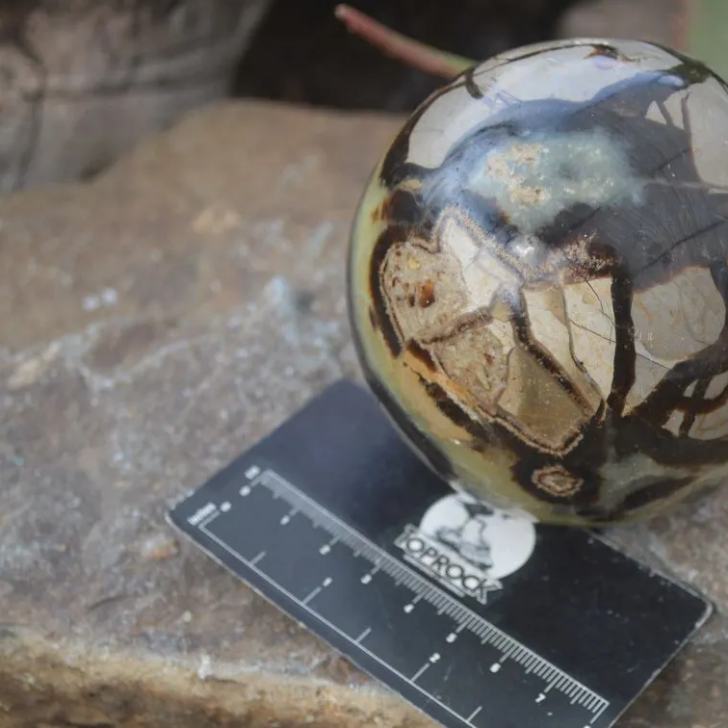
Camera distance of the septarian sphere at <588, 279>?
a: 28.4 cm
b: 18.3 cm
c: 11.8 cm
a
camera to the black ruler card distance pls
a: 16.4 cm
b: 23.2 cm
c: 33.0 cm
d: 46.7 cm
c
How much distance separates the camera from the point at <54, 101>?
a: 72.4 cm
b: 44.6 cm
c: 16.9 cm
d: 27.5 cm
b
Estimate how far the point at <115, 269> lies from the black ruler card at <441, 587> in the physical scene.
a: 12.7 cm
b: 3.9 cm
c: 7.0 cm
a
